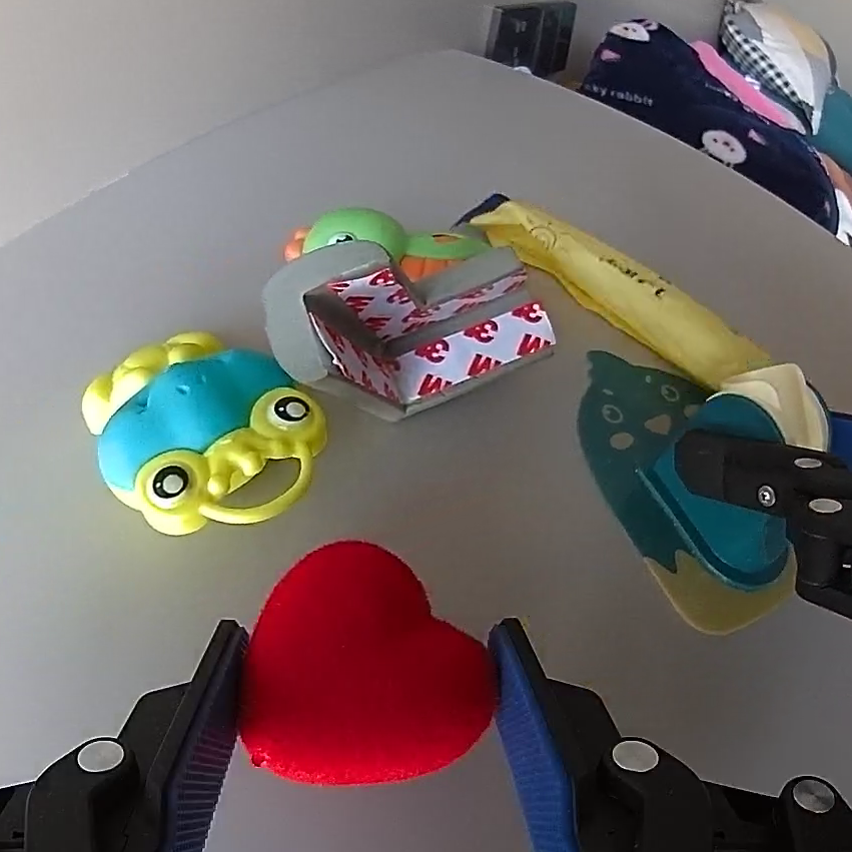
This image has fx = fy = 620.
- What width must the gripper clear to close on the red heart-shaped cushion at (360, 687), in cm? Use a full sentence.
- Side to side, the width of the red heart-shaped cushion at (360, 687) is about 4.4 cm.
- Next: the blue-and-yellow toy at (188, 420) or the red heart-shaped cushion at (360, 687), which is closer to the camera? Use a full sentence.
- In the comparison between the blue-and-yellow toy at (188, 420) and the red heart-shaped cushion at (360, 687), the closer to the camera is the red heart-shaped cushion.
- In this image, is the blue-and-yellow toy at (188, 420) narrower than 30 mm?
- No
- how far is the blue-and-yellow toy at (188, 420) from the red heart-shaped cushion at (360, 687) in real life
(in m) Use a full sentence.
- The straight-line distance between the red heart-shaped cushion at (360, 687) and the blue-and-yellow toy at (188, 420) is 0.075 m.
